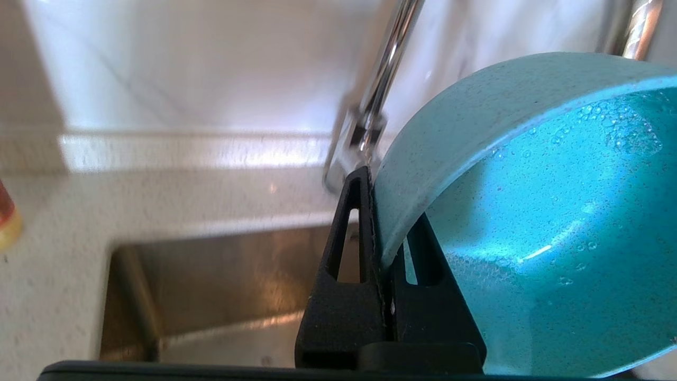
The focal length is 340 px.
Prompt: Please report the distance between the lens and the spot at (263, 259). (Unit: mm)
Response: 437 mm

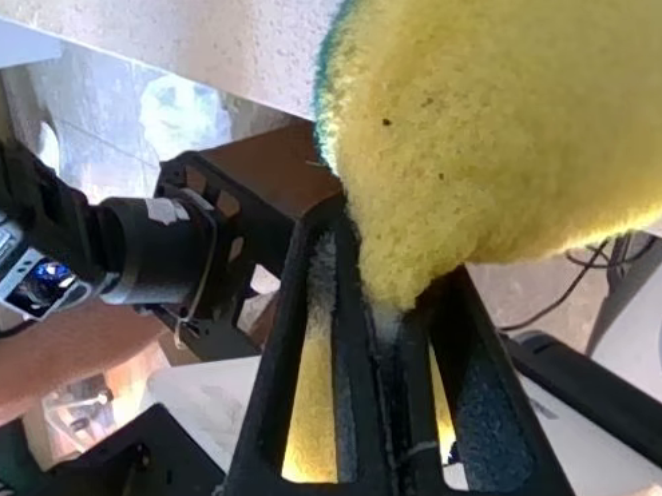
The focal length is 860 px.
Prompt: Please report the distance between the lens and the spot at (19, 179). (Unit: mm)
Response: 541 mm

